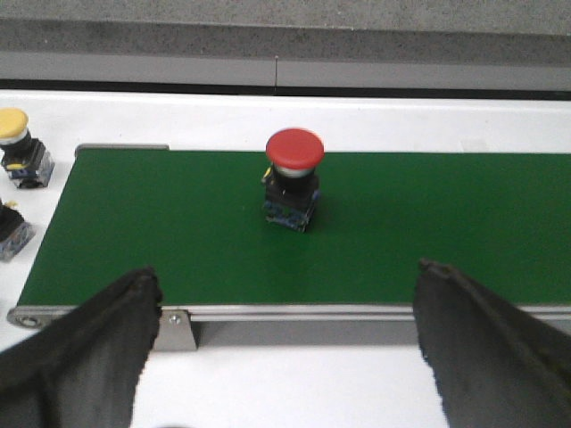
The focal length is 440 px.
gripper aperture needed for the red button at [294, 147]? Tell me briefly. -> The physical width of the red button at [294, 147] comes out to 3.7 centimeters.
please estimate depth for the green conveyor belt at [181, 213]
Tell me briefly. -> The green conveyor belt at [181, 213] lies at roughly 33.6 centimeters from the camera.
